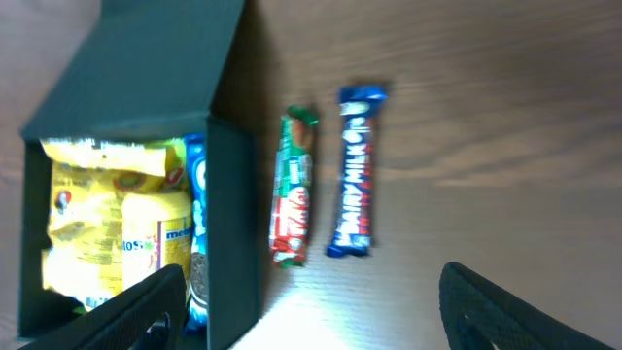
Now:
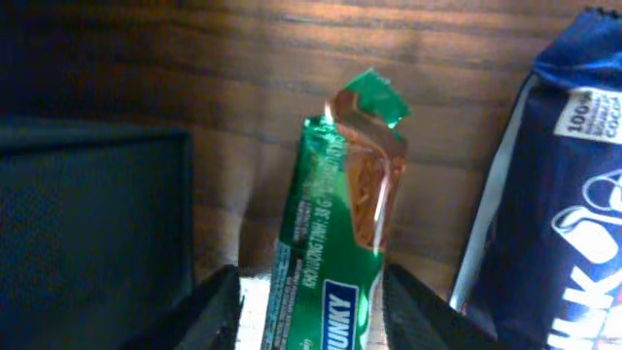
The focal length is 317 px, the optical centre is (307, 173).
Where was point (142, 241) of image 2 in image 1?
[244, 159]
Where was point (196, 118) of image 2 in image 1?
[257, 131]
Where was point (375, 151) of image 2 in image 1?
[297, 122]
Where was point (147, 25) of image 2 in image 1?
[243, 106]
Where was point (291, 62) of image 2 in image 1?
[284, 110]
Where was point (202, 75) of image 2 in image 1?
[259, 118]
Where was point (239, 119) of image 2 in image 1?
[270, 129]
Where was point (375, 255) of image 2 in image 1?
[301, 148]
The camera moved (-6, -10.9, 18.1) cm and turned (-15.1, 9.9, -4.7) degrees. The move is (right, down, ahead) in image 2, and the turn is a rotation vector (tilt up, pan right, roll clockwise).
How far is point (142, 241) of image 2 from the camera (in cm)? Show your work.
Match in image 1: (244, 159)
Lens distortion: small
Corrected for the turn = (244, 159) rotated by (15.1, -9.9, 4.7) degrees = (184, 61)
Disparity in y = 61 - 241 = -180 px
Pixels from centre = 61 - 173 = -112 px
Depth = (focal length × move down - pixels from centre × move ahead) / disparity = (317 × (-10.9) - (-112) × 18.1) / (-180) = (-3455.3 - (-2027.2)) / (-180) = -1428.1 / (-180) = 7.9 cm
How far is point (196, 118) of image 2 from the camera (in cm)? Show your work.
Match in image 1: (257, 131)
Lens distortion: small
Corrected for the turn = (257, 131) rotated by (15.1, -9.9, 4.7) degrees = (200, 29)
Disparity in y = 29 - 118 = -89 px
Pixels from centre = 29 - 173 = -144 px
Depth = (focal length × move down - pixels from centre × move ahead) / disparity = (317 × (-10.9) - (-144) × 18.1) / (-89) = (-3455.3 - (-2606.4)) / (-89) = -848.9 / (-89) = 9.5 cm
